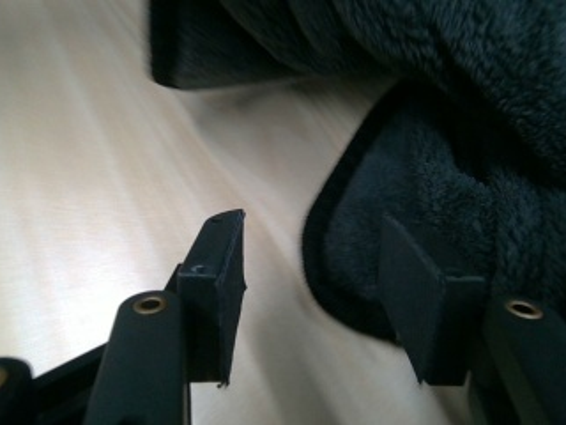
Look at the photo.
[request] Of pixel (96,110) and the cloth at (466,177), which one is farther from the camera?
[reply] pixel (96,110)
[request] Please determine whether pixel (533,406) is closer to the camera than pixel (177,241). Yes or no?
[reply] yes
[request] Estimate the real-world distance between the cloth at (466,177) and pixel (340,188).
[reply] about 4.2 cm
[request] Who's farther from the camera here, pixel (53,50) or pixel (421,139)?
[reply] pixel (53,50)
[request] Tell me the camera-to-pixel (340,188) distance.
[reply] about 14.3 cm
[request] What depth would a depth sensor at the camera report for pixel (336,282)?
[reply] about 12.5 cm
